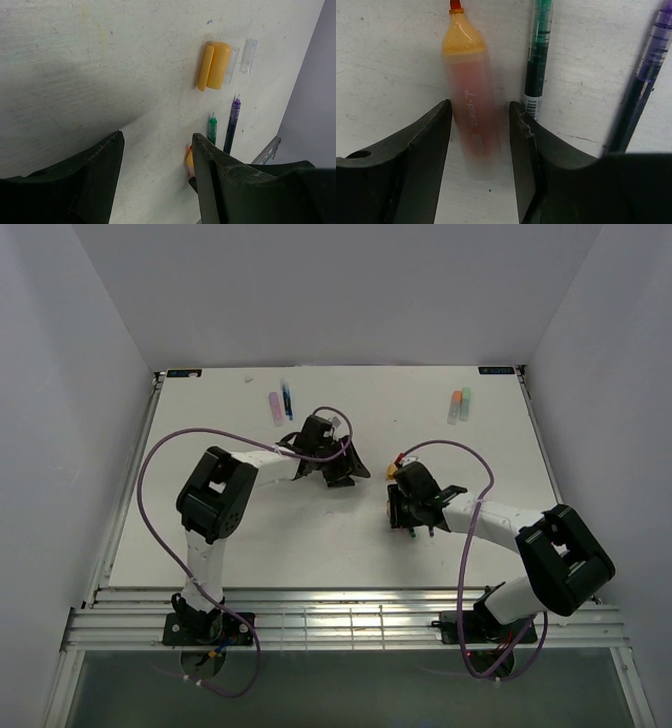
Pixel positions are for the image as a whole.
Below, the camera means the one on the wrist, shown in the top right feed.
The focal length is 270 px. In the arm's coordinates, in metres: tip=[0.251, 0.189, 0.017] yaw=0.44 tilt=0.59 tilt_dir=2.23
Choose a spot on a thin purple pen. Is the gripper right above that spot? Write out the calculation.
Thin purple pen: pixel (656, 61)
Spot straight below the gripper: (479, 108)
Offset right in the picture ≈ 0.086 m
Offset up in the picture ≈ 0.032 m
Picture right, in the arm's axes = (cos(yaw), sin(yaw)) = (cos(0.44), sin(0.44)) = (0.905, 0.426)
Picture up, in the arm's axes = (-sin(yaw), cos(yaw)) = (-0.426, 0.905)
Move = offset right * picture right + offset up * picture up = 0.086 * (0.905, 0.426) + 0.032 * (-0.426, 0.905) = (0.064, 0.066) m
Target = tip + move = (0.251, 0.189) + (0.064, 0.066) = (0.315, 0.255) m
Length of the move = sqrt(0.064^2 + 0.066^2) = 0.092 m
Lined up (within 0.02 m)? 0.092 >= 0.02, so no
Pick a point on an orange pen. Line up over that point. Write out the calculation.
Orange pen: pixel (470, 89)
Spot straight below the gripper: (479, 108)
Offset right in the picture ≈ -0.004 m
Offset up in the picture ≈ 0.013 m
Picture right, in the arm's axes = (cos(yaw), sin(yaw)) = (cos(0.44), sin(0.44)) = (0.905, 0.426)
Picture up, in the arm's axes = (-sin(yaw), cos(yaw)) = (-0.426, 0.905)
Move = offset right * picture right + offset up * picture up = -0.004 * (0.905, 0.426) + 0.013 * (-0.426, 0.905) = (-0.009, 0.010) m
Target = tip + move = (0.251, 0.189) + (-0.009, 0.010) = (0.242, 0.199) m
Length of the move = sqrt((-0.009)^2 + 0.010^2) = 0.013 m
Lined up already (within 0.02 m)? 0.013 < 0.02, so yes
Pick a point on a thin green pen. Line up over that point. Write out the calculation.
Thin green pen: pixel (537, 48)
Spot straight below the gripper: (479, 108)
Offset right in the picture ≈ 0.030 m
Offset up in the picture ≈ 0.036 m
Picture right, in the arm's axes = (cos(yaw), sin(yaw)) = (cos(0.44), sin(0.44)) = (0.905, 0.426)
Picture up, in the arm's axes = (-sin(yaw), cos(yaw)) = (-0.426, 0.905)
Move = offset right * picture right + offset up * picture up = 0.030 * (0.905, 0.426) + 0.036 * (-0.426, 0.905) = (0.012, 0.045) m
Target = tip + move = (0.251, 0.189) + (0.012, 0.045) = (0.263, 0.234) m
Length of the move = sqrt(0.012^2 + 0.045^2) = 0.047 m
Lined up already (within 0.02 m)? 0.047 >= 0.02, so no
